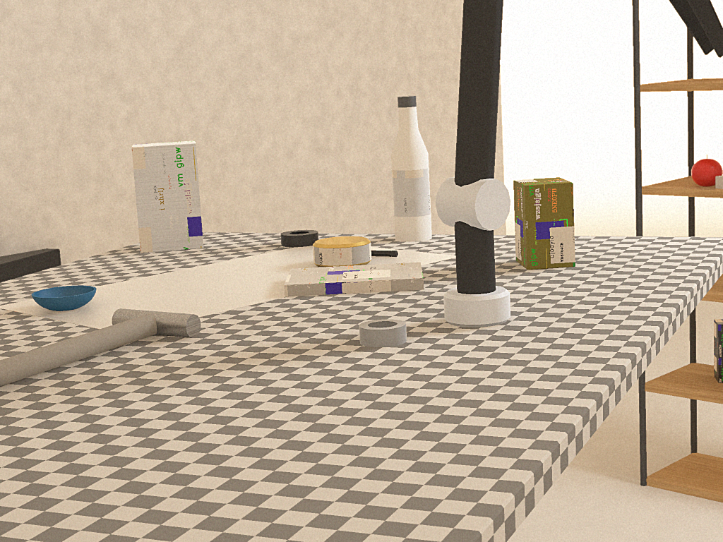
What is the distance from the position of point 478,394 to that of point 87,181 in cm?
421.6

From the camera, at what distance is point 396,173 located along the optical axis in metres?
2.051

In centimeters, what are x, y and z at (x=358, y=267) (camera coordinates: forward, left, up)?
(175.3, 0.4, 0.4)

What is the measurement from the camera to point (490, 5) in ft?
4.562

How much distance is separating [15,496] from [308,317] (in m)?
0.618

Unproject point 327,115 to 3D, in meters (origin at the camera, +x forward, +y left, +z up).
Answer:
(6.113, 0.160, 0.744)

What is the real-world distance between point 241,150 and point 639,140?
2961 millimetres

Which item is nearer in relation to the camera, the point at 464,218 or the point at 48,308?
the point at 464,218

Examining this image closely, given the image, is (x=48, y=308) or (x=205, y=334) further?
(x=48, y=308)

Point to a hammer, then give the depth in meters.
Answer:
(99, 341), 1.376 meters

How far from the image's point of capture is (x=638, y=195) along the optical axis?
120.66 inches

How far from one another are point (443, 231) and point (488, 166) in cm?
540.5

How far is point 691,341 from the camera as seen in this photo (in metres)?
3.313

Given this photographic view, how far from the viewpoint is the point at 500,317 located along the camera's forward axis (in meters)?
1.423

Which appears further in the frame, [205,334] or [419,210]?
[419,210]

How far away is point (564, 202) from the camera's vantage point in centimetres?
174.0

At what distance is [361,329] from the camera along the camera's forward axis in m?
1.364

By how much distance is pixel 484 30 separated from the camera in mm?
1392
